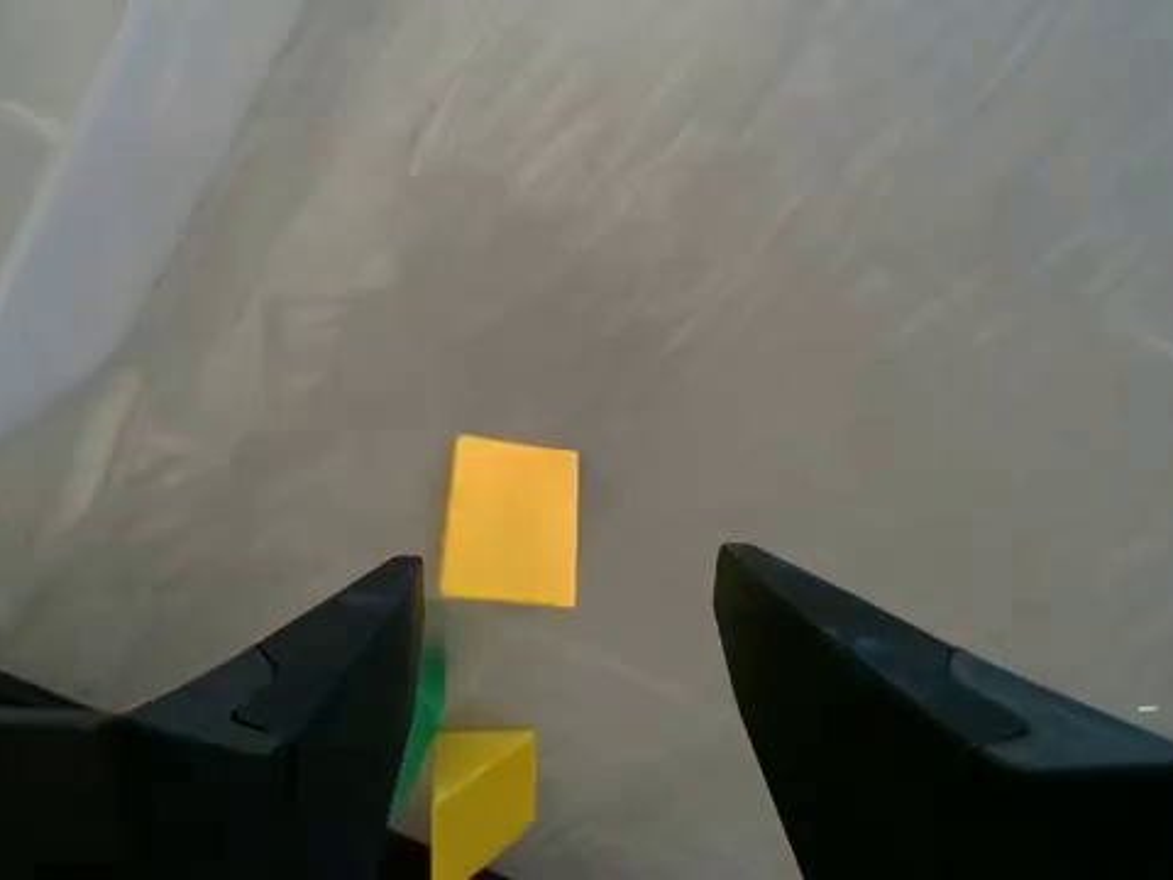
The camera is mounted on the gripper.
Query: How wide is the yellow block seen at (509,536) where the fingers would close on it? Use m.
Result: 0.029 m
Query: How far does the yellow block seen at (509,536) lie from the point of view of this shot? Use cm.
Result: 17.5 cm
